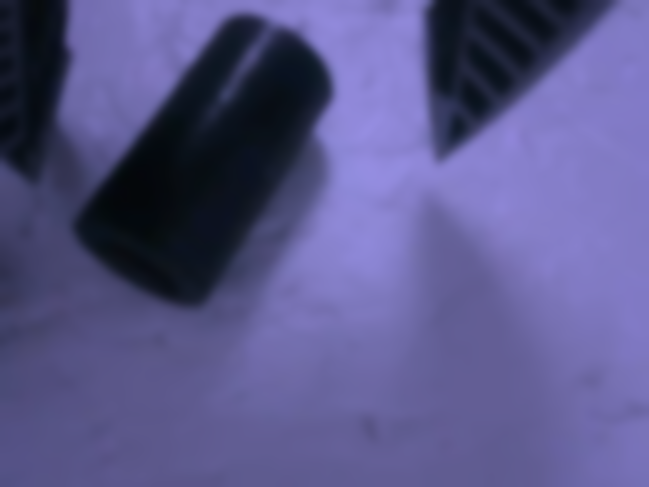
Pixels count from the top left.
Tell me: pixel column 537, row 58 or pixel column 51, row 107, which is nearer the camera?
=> Pixel column 537, row 58.
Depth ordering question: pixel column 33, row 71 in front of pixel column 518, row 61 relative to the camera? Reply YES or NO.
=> NO.
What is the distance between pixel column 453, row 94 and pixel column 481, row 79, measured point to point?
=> 0.3 in.
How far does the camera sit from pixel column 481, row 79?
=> 3.0 in.
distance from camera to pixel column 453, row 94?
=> 3.3 in.
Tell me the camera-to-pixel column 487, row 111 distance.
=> 3.1 in.
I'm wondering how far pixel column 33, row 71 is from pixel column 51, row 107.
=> 0.5 in.
